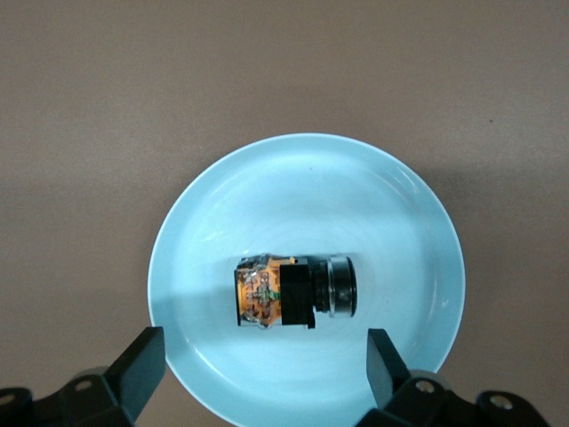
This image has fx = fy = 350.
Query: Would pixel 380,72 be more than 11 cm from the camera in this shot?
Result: Yes
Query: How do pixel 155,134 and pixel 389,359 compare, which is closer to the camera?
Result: Pixel 389,359
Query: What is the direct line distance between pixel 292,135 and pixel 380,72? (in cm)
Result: 6.8 cm
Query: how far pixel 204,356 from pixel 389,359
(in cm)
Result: 13.2 cm
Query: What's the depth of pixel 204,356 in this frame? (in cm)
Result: 21.5 cm
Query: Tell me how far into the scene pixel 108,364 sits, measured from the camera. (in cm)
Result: 22.3 cm
